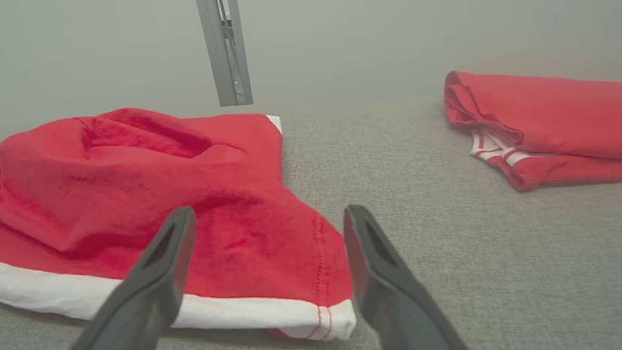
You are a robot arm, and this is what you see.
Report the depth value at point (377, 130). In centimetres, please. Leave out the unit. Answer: 36.9
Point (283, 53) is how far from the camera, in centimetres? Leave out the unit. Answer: 71.0
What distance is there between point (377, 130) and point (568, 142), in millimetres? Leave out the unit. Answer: 149
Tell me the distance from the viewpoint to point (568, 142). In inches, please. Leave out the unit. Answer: 10.9
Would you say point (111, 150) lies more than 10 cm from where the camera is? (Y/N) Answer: Y.
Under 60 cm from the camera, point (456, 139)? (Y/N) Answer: Y.
